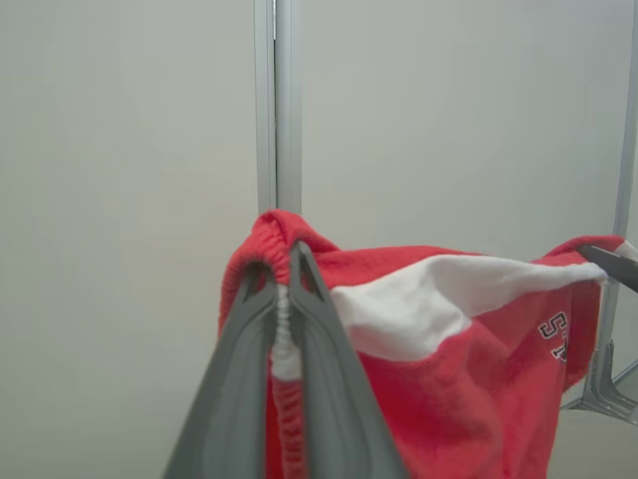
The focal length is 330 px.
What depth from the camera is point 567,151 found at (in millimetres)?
763

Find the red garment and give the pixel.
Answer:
(463,385)

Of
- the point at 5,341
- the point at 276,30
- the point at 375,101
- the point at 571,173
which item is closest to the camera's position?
the point at 5,341

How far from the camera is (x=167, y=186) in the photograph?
39.1 centimetres

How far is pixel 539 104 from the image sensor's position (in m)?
0.69

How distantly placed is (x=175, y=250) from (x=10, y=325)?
201 millimetres

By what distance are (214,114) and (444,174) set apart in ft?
1.36

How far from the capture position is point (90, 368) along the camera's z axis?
1.250 ft

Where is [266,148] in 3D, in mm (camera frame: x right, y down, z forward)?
(-74, -128, 450)

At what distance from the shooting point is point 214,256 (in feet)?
1.43

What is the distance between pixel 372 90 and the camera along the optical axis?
1.663 ft

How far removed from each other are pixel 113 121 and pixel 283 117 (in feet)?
0.71

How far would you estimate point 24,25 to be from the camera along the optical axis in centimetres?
29.4

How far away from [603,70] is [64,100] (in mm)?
1088

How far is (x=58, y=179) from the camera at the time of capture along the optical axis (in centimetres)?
33.2

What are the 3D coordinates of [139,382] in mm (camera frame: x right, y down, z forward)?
(-240, 192, 414)

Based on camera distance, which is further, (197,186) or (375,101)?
(375,101)

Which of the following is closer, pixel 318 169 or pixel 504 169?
pixel 318 169
